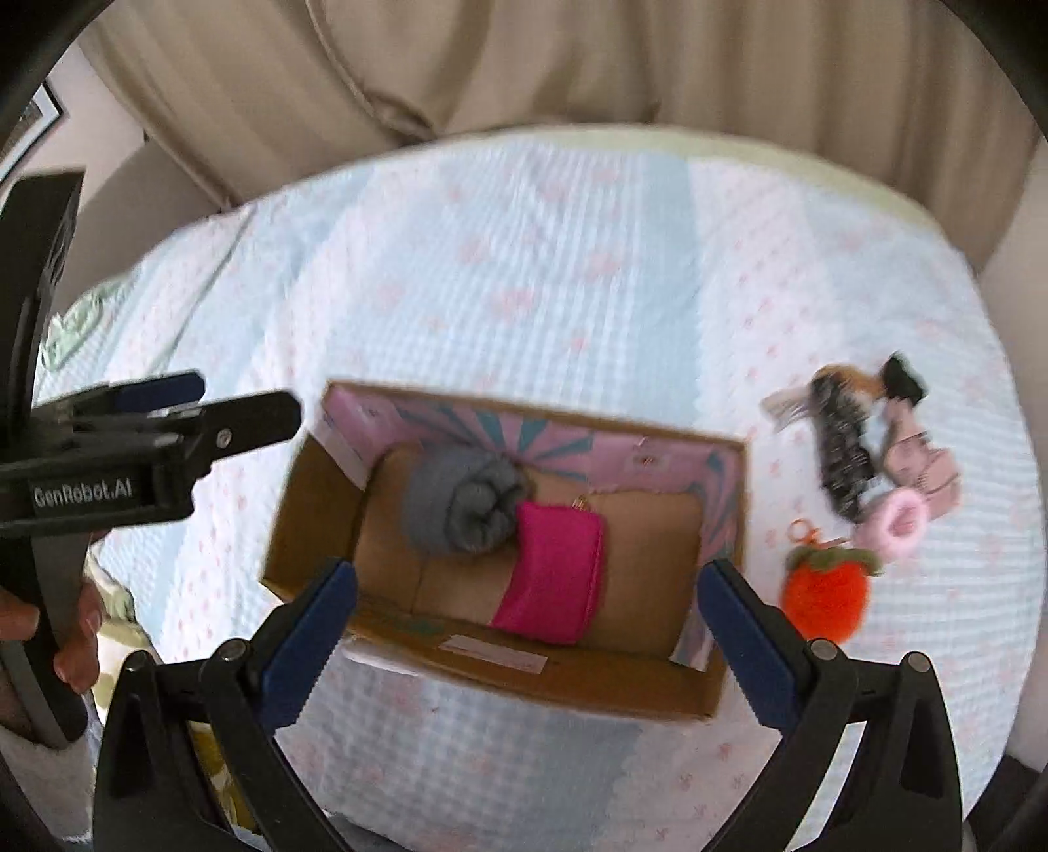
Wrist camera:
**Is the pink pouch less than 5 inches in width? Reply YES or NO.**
YES

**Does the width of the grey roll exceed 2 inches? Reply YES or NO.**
YES

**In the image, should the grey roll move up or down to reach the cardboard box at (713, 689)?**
down

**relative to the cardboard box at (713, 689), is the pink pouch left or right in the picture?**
left

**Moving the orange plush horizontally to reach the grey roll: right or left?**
left

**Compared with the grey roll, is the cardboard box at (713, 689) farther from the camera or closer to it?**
closer

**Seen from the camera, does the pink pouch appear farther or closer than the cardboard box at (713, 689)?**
farther

